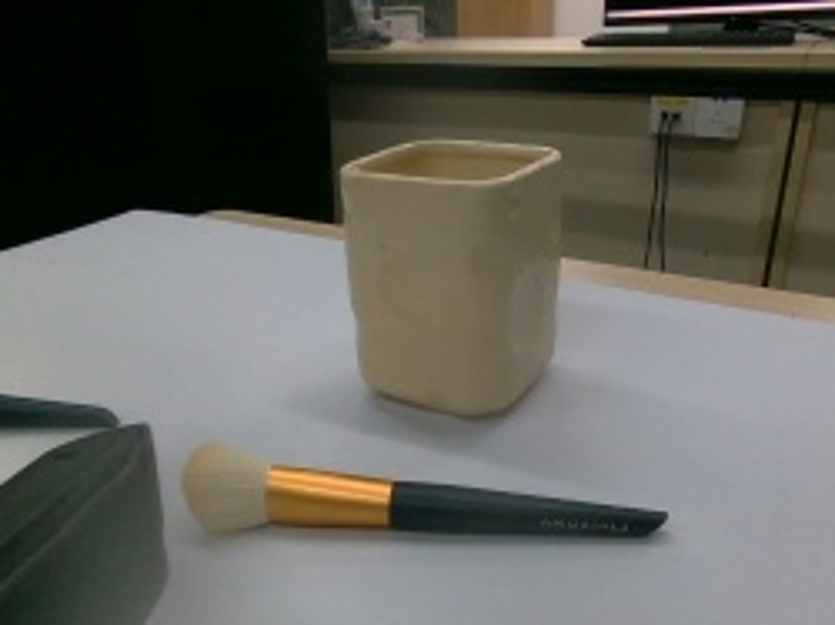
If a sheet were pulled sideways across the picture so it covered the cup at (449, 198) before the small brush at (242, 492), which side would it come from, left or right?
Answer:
right
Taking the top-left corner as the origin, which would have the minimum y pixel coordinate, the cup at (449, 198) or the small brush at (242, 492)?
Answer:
the cup
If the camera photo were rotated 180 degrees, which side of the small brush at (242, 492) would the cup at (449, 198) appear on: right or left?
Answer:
left
